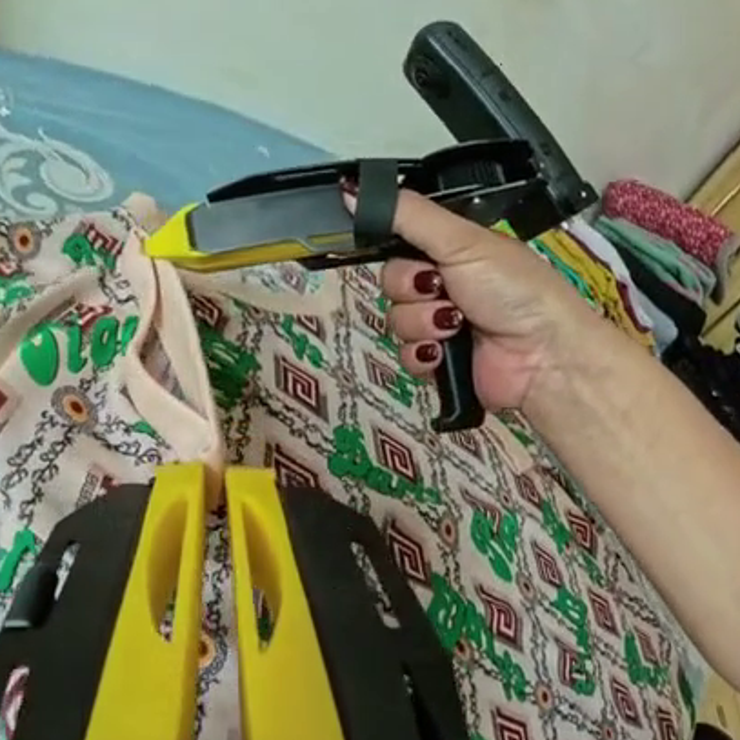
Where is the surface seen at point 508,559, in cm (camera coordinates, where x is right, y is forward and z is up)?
(12.5, 42.2, -15.4)

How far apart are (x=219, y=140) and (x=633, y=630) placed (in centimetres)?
78.6

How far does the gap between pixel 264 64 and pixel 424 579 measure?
0.815 meters

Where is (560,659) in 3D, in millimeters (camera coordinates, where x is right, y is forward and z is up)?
(175, 380, -226)

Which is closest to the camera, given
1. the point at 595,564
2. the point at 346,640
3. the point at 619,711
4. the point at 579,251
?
the point at 346,640

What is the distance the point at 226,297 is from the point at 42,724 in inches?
14.98

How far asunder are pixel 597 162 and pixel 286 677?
1655mm

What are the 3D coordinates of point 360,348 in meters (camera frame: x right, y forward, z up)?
(-0.008, 0.497, 0.021)

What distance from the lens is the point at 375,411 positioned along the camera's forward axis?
43.8cm

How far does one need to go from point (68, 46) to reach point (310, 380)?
631mm

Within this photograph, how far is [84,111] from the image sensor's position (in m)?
0.503

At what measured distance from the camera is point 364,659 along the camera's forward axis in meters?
0.072

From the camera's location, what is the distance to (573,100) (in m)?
1.195

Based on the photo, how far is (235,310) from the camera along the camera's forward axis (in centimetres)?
40.1

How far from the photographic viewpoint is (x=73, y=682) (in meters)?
0.055

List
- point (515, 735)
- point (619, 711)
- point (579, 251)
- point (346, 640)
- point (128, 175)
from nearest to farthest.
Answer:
point (346, 640), point (515, 735), point (619, 711), point (128, 175), point (579, 251)

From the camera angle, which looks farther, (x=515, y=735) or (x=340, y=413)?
(x=340, y=413)

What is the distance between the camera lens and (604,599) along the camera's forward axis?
0.504 metres

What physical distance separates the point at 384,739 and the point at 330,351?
40.1 centimetres

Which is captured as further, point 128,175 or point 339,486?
point 128,175

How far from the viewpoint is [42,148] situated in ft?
1.335

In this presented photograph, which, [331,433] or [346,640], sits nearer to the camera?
[346,640]

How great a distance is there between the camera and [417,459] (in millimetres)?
430
